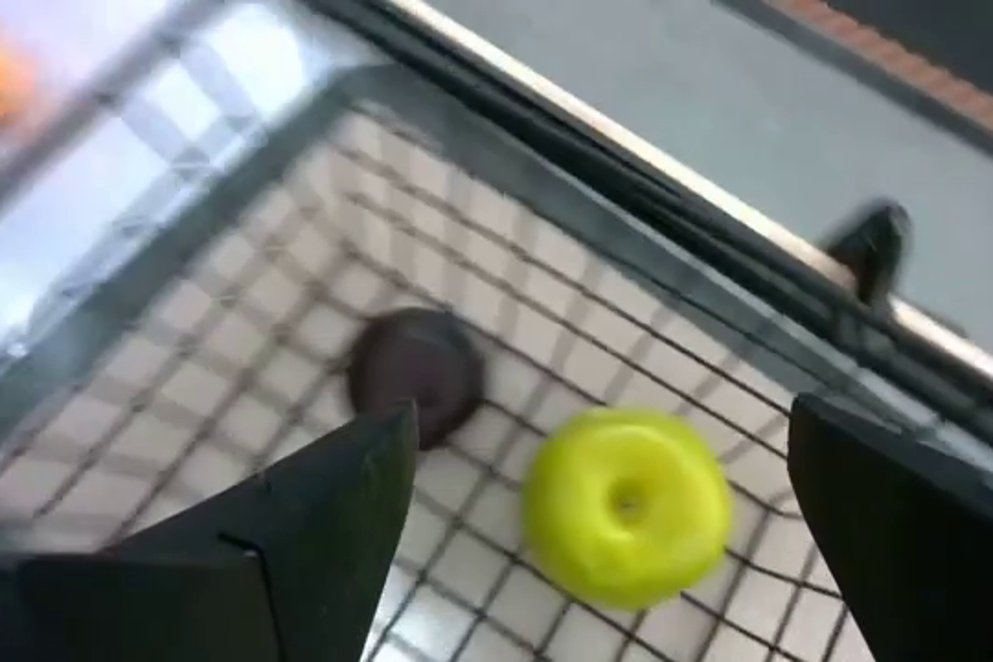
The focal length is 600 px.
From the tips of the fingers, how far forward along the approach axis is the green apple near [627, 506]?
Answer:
Looks like 7.1cm.
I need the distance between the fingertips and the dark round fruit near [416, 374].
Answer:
13.0cm from the fingertips.
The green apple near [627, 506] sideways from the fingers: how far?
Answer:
It's 1.2cm right.
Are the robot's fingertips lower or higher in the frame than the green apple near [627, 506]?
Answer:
The robot's fingertips are higher in the frame.
